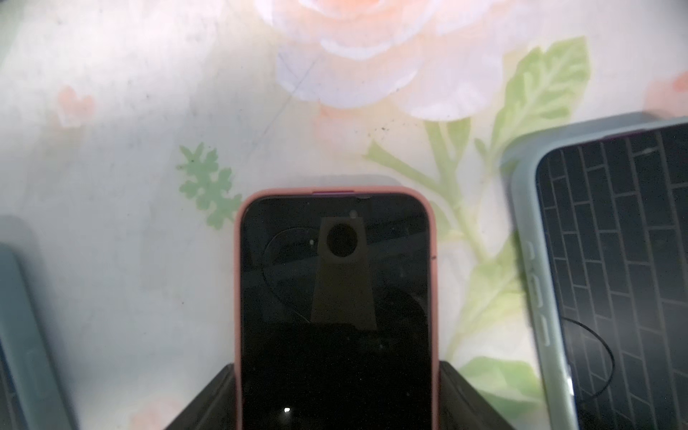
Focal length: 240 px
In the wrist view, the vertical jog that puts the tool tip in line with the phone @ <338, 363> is 10 mm up.
